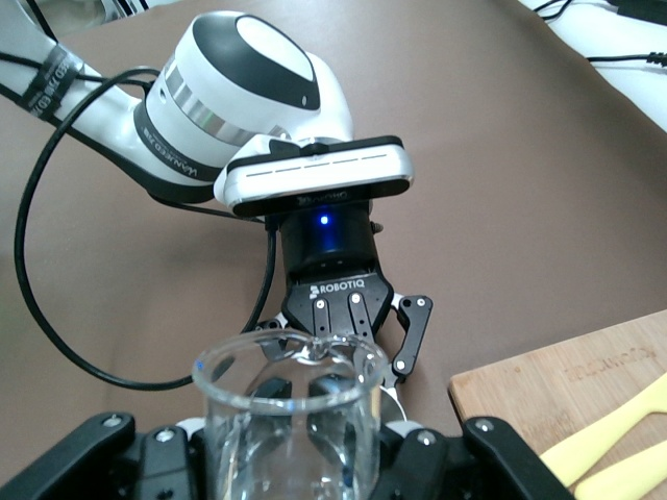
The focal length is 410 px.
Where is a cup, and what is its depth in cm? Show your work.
Position in the image: (293, 424)
Edges: (205, 415), (379, 415)
Size in pixels = 379 − 205 = 174 px
Physical size ≈ 5.3 cm
Depth = focal length × physical size ÷ size in pixels = 410 × 5.3 ÷ 174 = 12.5 cm
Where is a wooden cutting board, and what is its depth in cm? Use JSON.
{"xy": [554, 390], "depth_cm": 29.9}
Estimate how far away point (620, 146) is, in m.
0.448
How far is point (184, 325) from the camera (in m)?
0.423
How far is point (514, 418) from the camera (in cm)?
29.4
